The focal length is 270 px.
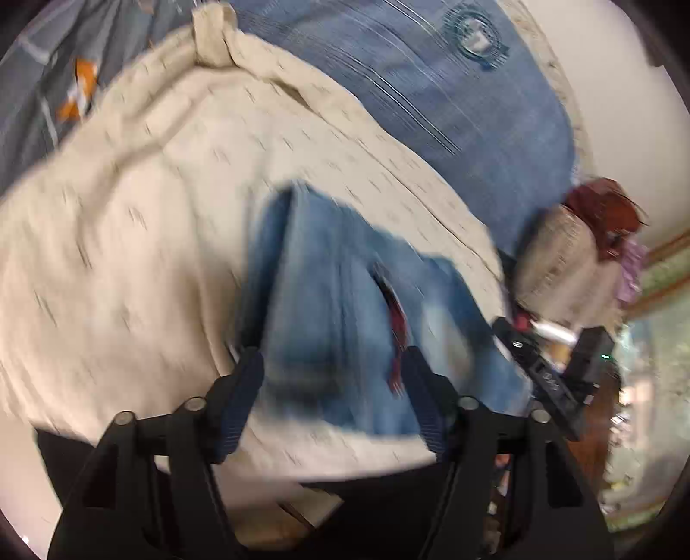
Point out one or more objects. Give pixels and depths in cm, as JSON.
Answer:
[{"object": "cream patterned sheet", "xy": [142, 241], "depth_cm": 17.4}]

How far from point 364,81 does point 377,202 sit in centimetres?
26.6

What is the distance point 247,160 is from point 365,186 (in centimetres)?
17.5

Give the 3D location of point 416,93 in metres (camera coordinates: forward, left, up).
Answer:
(0.407, -0.165, 0.374)

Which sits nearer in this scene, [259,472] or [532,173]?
[259,472]

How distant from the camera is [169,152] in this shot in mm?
208

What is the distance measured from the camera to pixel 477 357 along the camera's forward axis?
371mm

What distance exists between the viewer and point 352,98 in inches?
16.05

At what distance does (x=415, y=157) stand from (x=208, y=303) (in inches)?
19.71

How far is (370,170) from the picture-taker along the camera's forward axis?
385mm

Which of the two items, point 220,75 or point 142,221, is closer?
point 142,221

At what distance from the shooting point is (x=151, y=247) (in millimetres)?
178

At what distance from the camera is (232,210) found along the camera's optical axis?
0.755 feet

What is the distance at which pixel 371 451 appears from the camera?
9.97 inches

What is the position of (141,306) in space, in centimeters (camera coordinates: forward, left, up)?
(16.2, 14.4, -1.8)

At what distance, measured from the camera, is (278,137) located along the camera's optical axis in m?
0.301

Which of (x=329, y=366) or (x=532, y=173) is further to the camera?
(x=532, y=173)

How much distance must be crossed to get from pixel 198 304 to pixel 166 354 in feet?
0.156
